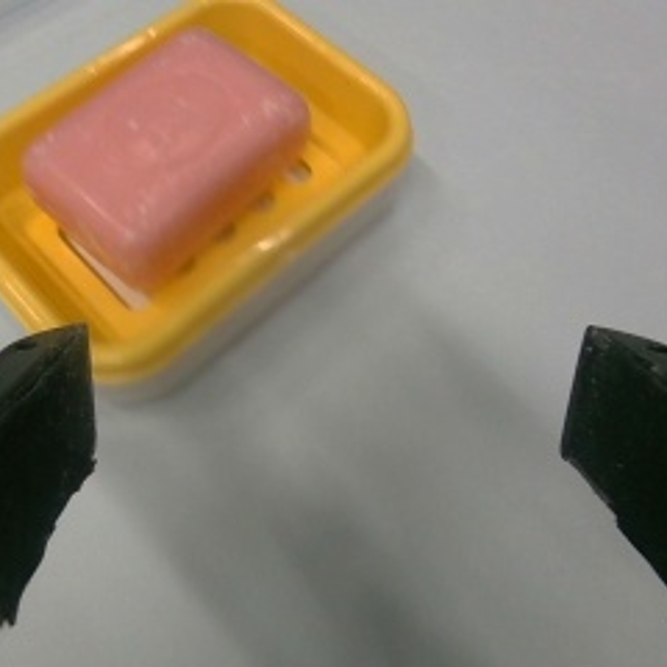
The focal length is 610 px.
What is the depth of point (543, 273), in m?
0.206
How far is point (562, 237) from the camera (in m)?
0.212
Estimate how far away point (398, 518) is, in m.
0.173
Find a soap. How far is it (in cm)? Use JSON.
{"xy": [165, 145], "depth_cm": 17.1}
